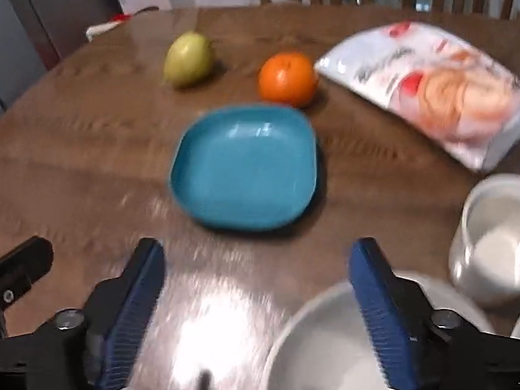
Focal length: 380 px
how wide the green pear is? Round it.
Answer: 7 cm
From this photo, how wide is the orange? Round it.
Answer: 6 cm
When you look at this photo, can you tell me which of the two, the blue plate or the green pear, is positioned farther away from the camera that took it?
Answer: the green pear
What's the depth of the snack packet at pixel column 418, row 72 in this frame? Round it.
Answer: 35 cm
